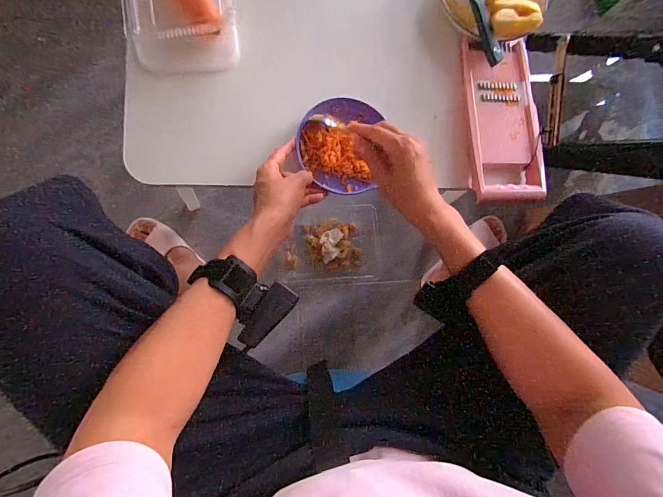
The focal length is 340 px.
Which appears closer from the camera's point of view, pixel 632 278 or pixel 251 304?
pixel 251 304

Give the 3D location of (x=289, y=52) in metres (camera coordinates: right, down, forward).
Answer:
(-0.064, -0.298, 0.523)

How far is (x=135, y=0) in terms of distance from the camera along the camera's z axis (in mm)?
437

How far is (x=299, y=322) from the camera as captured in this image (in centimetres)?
73.7

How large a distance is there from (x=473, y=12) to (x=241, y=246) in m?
0.48

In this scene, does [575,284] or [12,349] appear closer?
[12,349]

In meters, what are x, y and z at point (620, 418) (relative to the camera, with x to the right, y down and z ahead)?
(0.210, 0.123, 0.250)

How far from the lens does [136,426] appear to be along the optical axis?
24.3cm

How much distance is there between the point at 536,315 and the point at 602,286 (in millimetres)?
385

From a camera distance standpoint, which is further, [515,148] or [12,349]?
[515,148]

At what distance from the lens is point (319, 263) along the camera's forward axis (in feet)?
2.47

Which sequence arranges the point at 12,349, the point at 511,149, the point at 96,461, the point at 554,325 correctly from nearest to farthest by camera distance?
the point at 96,461, the point at 12,349, the point at 554,325, the point at 511,149

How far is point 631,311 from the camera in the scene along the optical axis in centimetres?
55.2

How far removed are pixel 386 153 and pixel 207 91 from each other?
0.29 m

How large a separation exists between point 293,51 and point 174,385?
1.589ft

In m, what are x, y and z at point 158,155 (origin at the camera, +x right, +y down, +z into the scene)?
(-0.236, -0.127, 0.469)

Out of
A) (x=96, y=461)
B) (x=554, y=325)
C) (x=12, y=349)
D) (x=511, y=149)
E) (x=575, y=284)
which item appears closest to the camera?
(x=96, y=461)

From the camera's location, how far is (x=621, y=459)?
0.759 ft

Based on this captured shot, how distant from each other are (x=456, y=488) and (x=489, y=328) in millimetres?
154

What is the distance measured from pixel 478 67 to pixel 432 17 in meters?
0.10

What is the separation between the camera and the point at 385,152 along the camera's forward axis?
37.2cm

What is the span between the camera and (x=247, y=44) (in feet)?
1.62

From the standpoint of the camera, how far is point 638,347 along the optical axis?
544 millimetres
